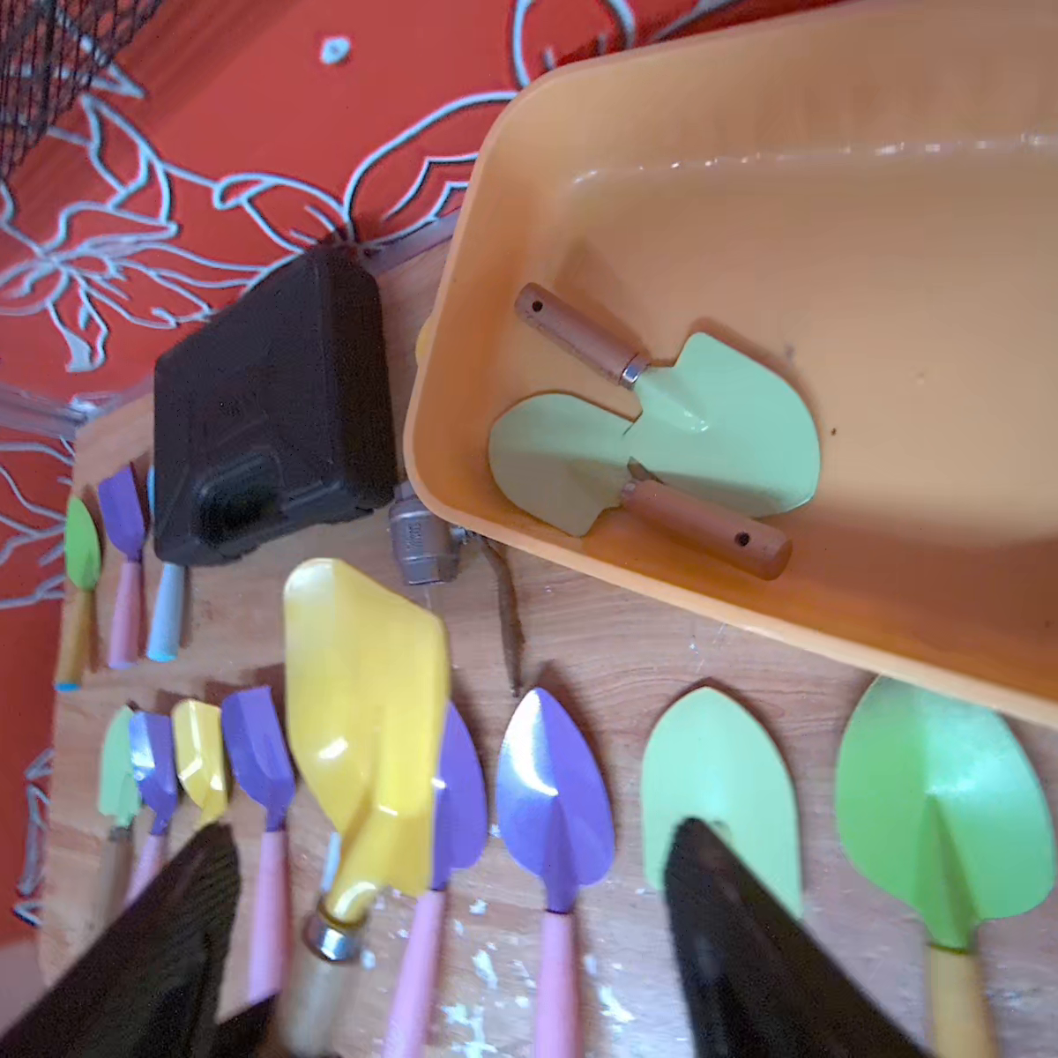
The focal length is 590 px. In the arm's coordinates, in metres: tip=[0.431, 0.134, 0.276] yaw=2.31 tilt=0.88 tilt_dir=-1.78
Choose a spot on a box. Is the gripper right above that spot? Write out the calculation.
Box: at (1002, 385)
Spot straight below the gripper: (745, 722)
Error right in the image ≈ 0.115 m
Error up in the image ≈ 0.138 m
Image right, in the arm's axes = (cos(yaw), sin(yaw)) = (cos(2.31), sin(2.31)) = (-0.674, 0.739)
Image up, in the arm's axes = (-sin(yaw), cos(yaw)) = (-0.739, -0.674)
Move = error right × image right + error up × image up = 0.115 × (-0.674, 0.739) + 0.138 × (-0.739, -0.674) = (-0.179, -0.008) m
New position = tip + move = (0.431, 0.134) + (-0.179, -0.008) = (0.252, 0.126) m
Length of the move = √((-0.179)² + (-0.008)²) = 0.179 m
Lined up (within 0.02 m)? 0.179 ≥ 0.02, so no
